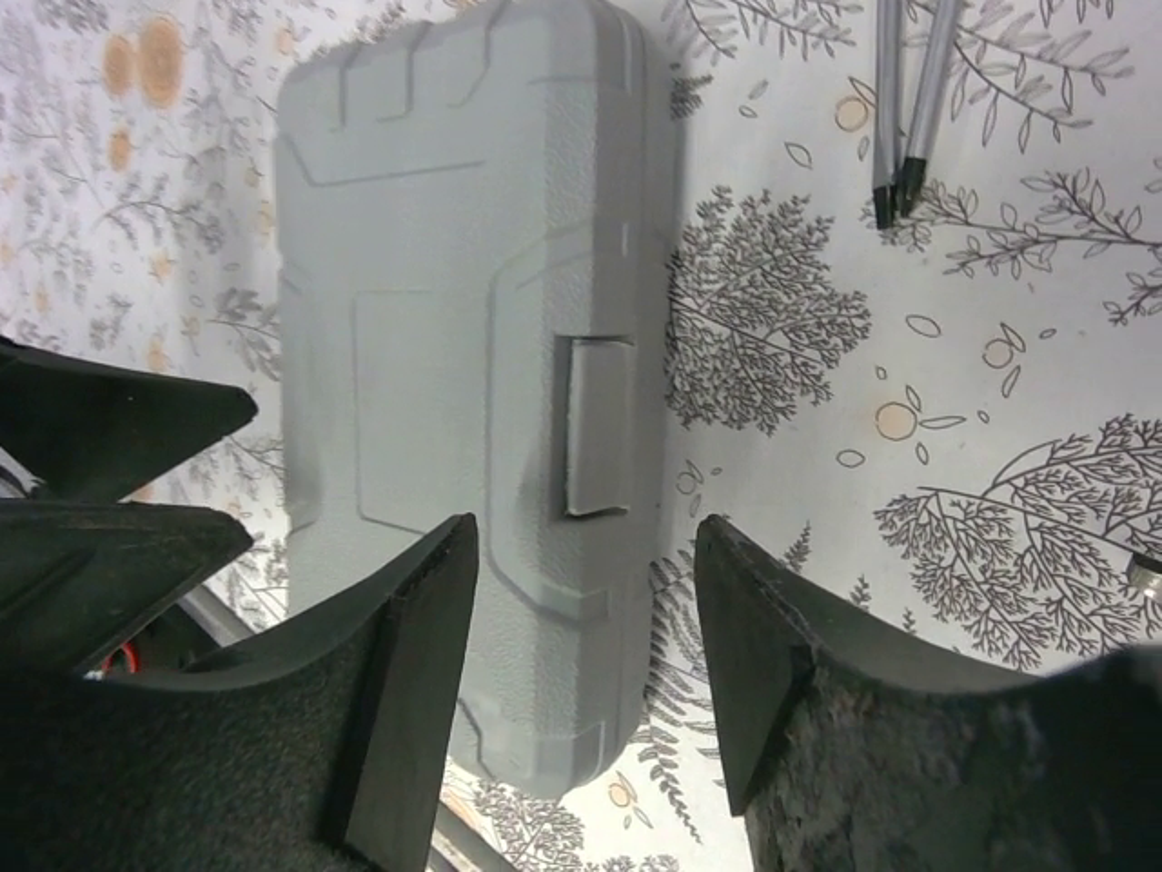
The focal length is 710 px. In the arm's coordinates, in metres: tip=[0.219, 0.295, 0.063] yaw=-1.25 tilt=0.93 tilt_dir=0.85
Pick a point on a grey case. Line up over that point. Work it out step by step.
Grey case: at (474, 164)
Where the gripper would land: (702, 493)
Error right in the image ≈ -0.037 m
Error up in the image ≈ 0.082 m
Image right, in the arm's axes = (cos(yaw), sin(yaw)) = (cos(-1.25), sin(-1.25)) = (0.315, -0.949)
Image up, in the arm's axes = (-sin(yaw), cos(yaw)) = (0.949, 0.315)
Move = error right × image right + error up × image up = -0.037 × (0.315, -0.949) + 0.082 × (0.949, 0.315) = (0.066, 0.061) m
New position = tip + move = (0.219, 0.295) + (0.066, 0.061) = (0.285, 0.356) m
Distance to move = √(0.066² + 0.061²) = 0.090 m
Lined up to begin with (within 0.02 m)? 0.090 ≥ 0.02, so no
